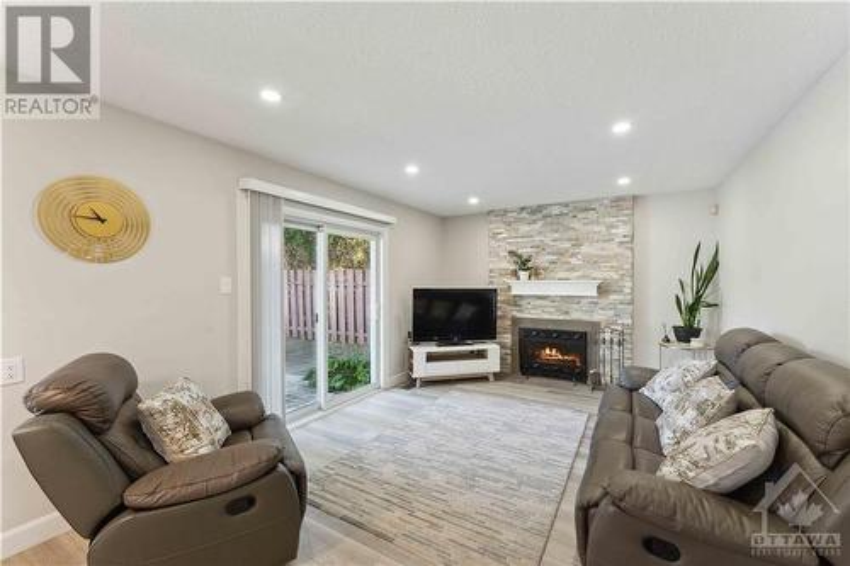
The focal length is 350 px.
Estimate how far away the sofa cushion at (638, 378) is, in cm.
313.1
